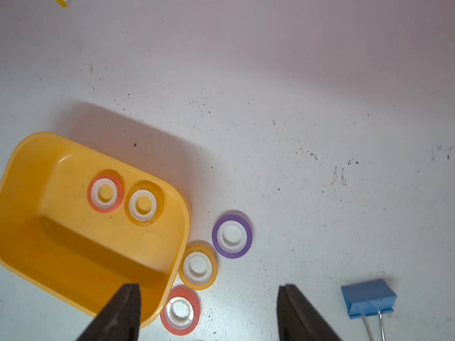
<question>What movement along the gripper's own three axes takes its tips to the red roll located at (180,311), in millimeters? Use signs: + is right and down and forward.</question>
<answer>(-50, 217, 135)</answer>
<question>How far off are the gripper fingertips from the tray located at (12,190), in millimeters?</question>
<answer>354</answer>
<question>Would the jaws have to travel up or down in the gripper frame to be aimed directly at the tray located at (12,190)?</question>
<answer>down</answer>
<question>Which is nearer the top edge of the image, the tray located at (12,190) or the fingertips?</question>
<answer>the tray located at (12,190)</answer>
